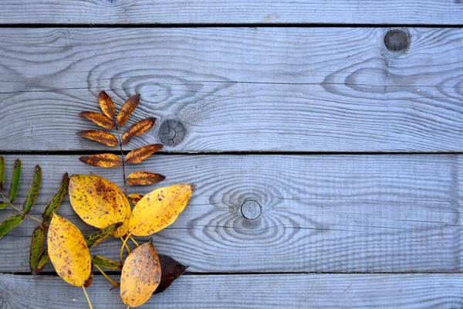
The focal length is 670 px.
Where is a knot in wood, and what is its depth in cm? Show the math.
Position in the image: (171, 132)
Opposite edges: (170, 118), (172, 146)
Apparent size = sqrt((172 - 170)^2 + (146 - 118)^2) = 28 px
Real size ≈ 2.5 cm
Depth = focal length * real size / apparent size = 670 * 2.5 / 28 = 59.8 cm
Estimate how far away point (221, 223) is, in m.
0.589
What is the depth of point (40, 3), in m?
0.602
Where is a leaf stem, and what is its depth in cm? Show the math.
Position in the image: (123, 161)
Opposite edges: (116, 123), (126, 195)
Apparent size = sqrt((126 - 116)^2 + (195 - 123)^2) = 73 px
Real size ≈ 6.3 cm
Depth = focal length * real size / apparent size = 670 * 6.3 / 73 = 57.8 cm
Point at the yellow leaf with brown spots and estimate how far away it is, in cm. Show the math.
Position in the image: (69, 251)
Opposite edges: (54, 214), (81, 285)
Apparent size = sqrt((81 - 54)^2 + (285 - 214)^2) = 76 px
Real size ≈ 6.2 cm
Depth = focal length * real size / apparent size = 670 * 6.2 / 76 = 54.7 cm
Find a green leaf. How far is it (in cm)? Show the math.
Position in the image: (33, 190)
Opposite edges: (26, 213), (39, 166)
Apparent size = sqrt((39 - 26)^2 + (213 - 166)^2) = 49 px
Real size ≈ 4.2 cm
Depth = focal length * real size / apparent size = 670 * 4.2 / 49 = 57.4 cm
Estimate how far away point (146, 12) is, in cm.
60.1
